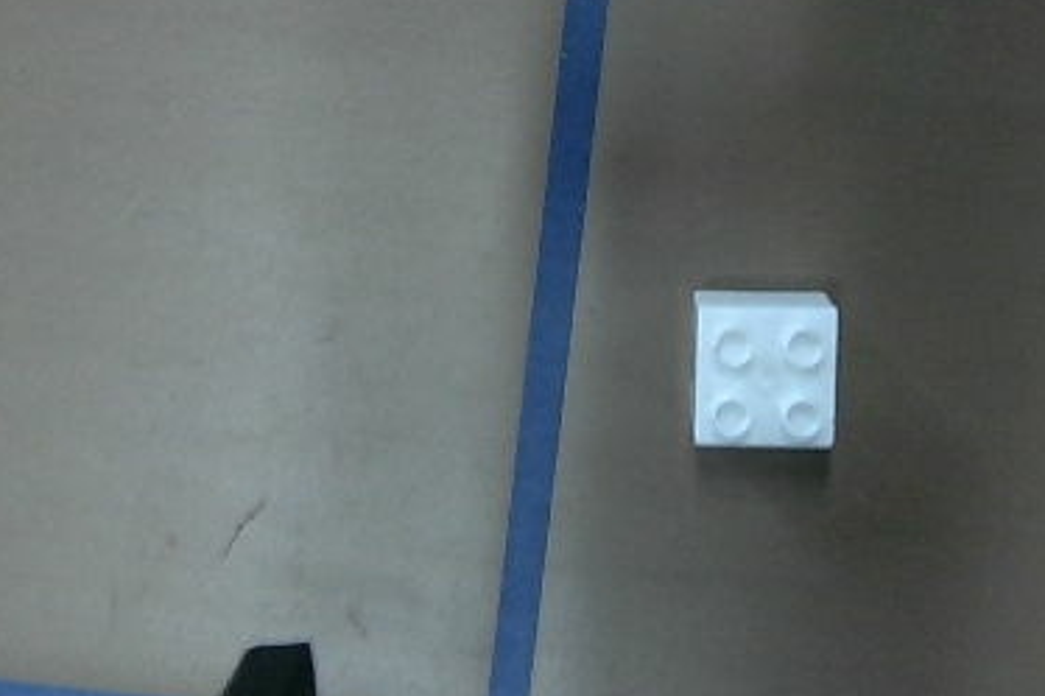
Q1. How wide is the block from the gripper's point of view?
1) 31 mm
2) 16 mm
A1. 1) 31 mm

